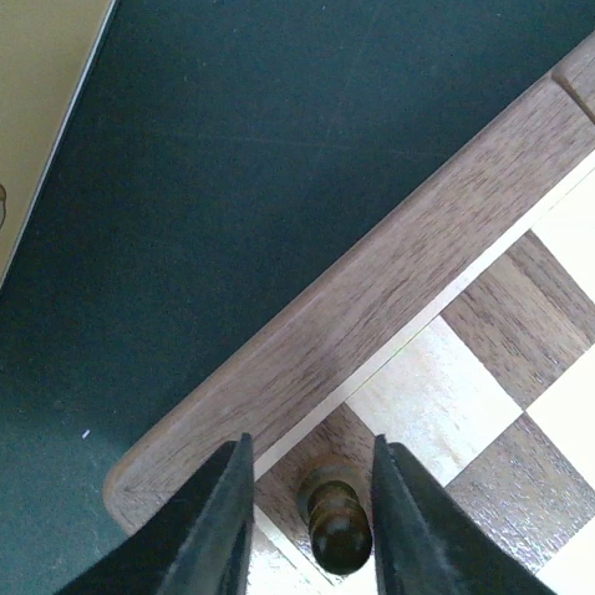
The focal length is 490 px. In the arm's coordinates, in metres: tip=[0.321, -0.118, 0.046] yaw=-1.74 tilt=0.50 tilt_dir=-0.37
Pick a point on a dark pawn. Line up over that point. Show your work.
Dark pawn: at (337, 527)
Going straight down, the gripper lands at: (308, 450)
Error right in the image ≈ 0.003 m
Error up in the image ≈ -0.008 m
Image right, in the arm's axes = (cos(yaw), sin(yaw)) = (cos(-1.74), sin(-1.74)) = (-0.168, -0.986)
Image up, in the arm's axes = (-sin(yaw), cos(yaw)) = (0.986, -0.168)
Move = error right · image right + error up · image up = 0.003 · (-0.168, -0.986) + (-0.008) · (0.986, -0.168) = (-0.008, -0.002) m
New position = tip + move = (0.321, -0.118) + (-0.008, -0.002) = (0.313, -0.120) m
Length of the move = √((-0.008)² + (-0.002)²) = 0.008 m
Lined up already (within 0.02 m)? 0.008 < 0.02, so yes
